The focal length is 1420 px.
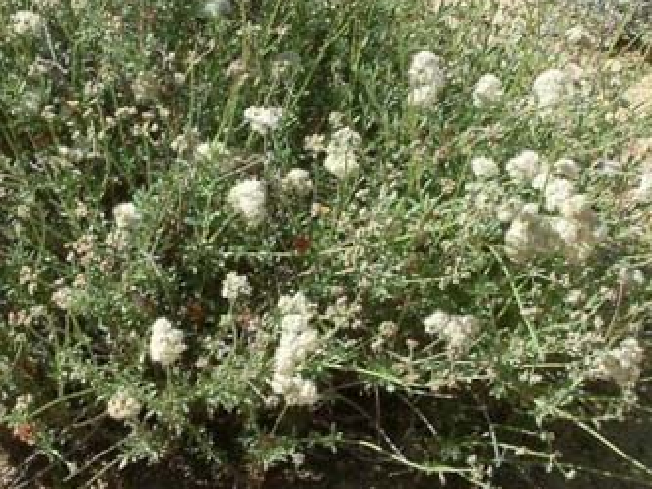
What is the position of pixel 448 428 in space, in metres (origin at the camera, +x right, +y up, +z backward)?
(0.25, -0.38, -2.96)

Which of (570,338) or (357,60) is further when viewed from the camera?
(357,60)

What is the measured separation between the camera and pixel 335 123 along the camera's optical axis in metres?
2.78

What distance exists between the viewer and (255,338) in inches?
106

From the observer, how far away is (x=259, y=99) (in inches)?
116

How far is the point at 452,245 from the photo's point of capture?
8.88 ft

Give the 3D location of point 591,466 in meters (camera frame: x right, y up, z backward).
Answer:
(0.58, -0.48, -3.14)

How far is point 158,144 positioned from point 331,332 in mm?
611

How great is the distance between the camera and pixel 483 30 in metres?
3.37

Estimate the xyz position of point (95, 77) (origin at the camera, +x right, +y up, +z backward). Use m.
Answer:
(-0.48, 0.35, -2.96)

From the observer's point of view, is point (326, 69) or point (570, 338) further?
point (326, 69)

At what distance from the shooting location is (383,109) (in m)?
2.96

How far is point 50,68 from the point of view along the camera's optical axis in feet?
9.69

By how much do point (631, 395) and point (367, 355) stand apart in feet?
1.65

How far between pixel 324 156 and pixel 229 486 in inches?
28.5

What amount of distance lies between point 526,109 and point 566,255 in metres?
0.43

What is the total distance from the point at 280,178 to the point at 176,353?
481 mm

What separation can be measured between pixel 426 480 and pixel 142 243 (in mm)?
853

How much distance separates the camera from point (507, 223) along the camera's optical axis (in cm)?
283

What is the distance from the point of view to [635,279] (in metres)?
2.75
